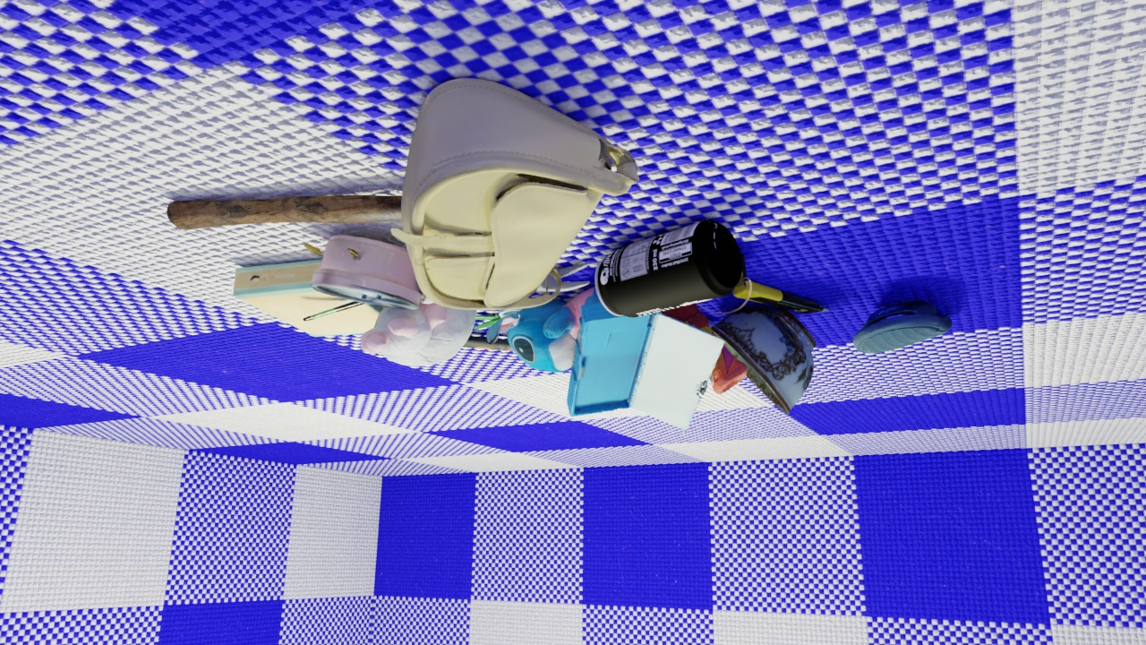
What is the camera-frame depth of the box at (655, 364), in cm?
104.7
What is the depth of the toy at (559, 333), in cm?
107.6
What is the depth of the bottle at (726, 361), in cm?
106.9
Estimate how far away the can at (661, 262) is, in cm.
87.9
